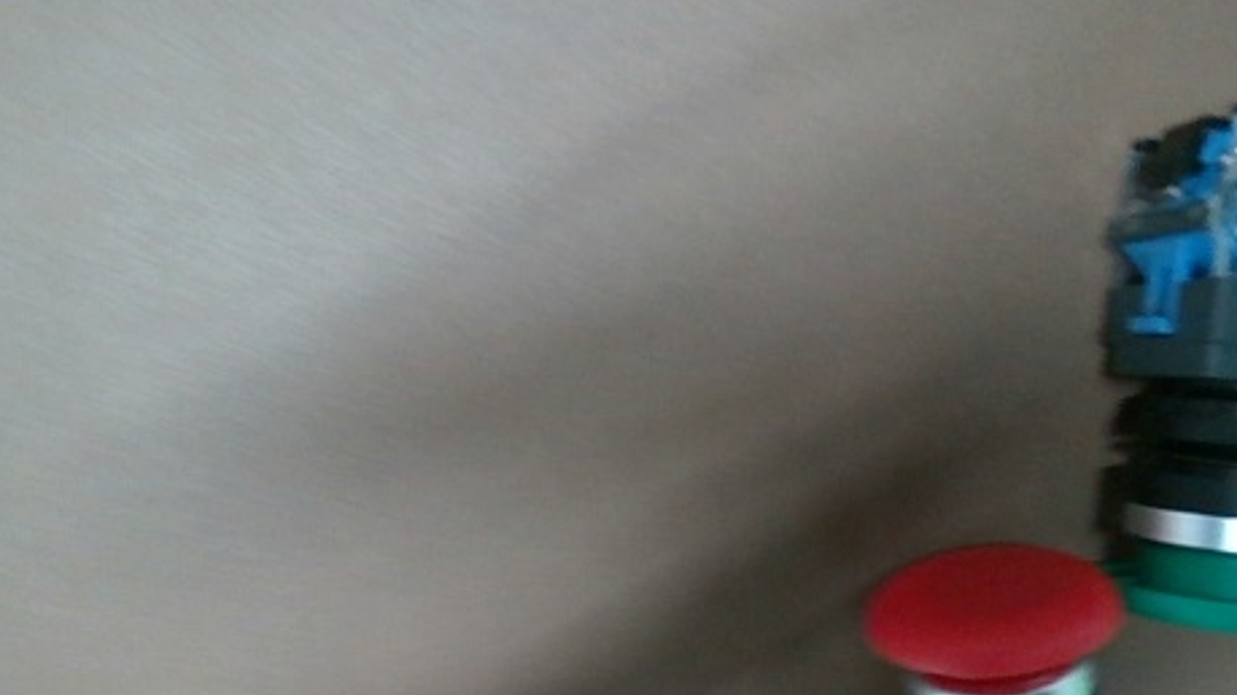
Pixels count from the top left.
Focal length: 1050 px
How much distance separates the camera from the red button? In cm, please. around 16.1 cm
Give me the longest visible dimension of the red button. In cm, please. around 3.9 cm
